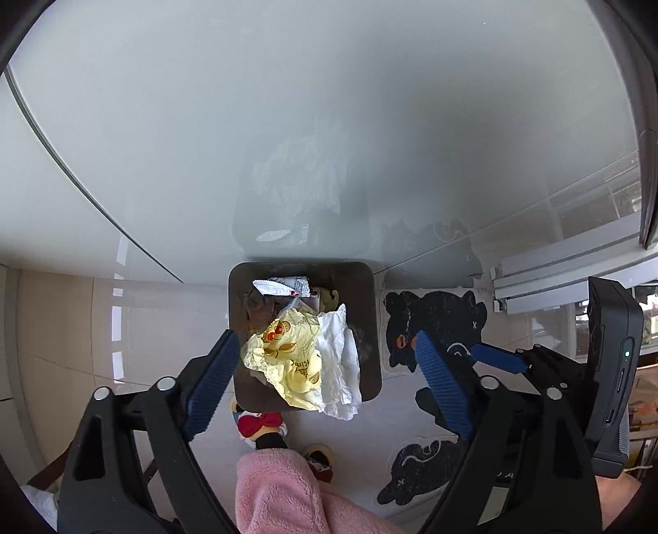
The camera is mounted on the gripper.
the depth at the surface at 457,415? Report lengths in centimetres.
6.6 centimetres.

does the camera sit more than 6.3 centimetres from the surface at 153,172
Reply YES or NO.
YES.

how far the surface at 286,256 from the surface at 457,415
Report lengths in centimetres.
28.7 centimetres.

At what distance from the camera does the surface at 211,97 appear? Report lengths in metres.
0.081 metres.

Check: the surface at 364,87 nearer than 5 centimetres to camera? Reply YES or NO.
NO.

